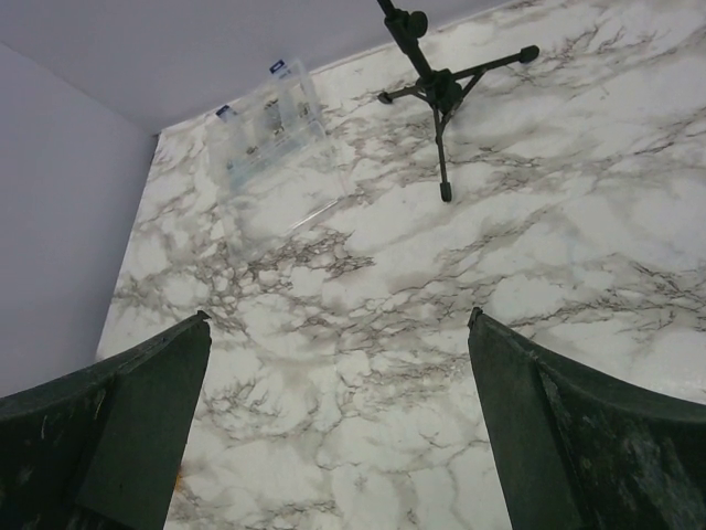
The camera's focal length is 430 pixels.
Of the point at column 462, row 25 and the point at column 273, row 85, the lower depth value goes to the point at column 462, row 25.
The point at column 552, row 228 appears at a camera distance of 41.7 centimeters.
The point at column 220, row 96 is at a depth of 78.8 centimeters.
The distance from the camera to the point at column 2, row 274 is 68.8 centimeters.
